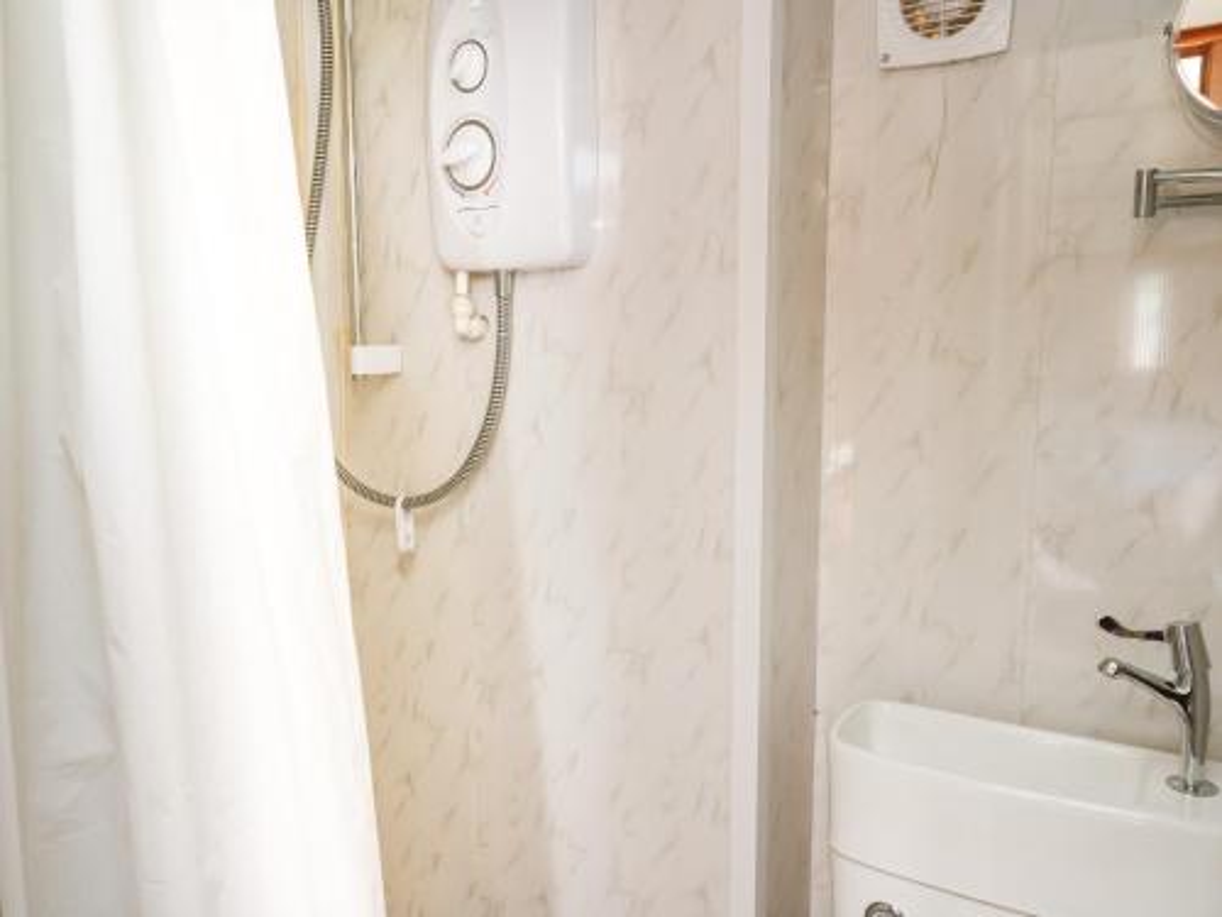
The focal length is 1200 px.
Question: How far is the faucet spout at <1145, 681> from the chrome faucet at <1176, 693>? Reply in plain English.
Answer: About 1.0 inches apart.

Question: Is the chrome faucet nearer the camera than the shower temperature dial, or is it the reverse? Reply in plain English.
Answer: Should be the chrome faucet.

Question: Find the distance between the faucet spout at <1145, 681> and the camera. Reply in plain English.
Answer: 37.4 inches or so.

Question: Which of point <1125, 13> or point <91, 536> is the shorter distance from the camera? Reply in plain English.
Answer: Should be point <91, 536>.

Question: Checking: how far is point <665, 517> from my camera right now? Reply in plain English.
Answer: About 43.3 inches.

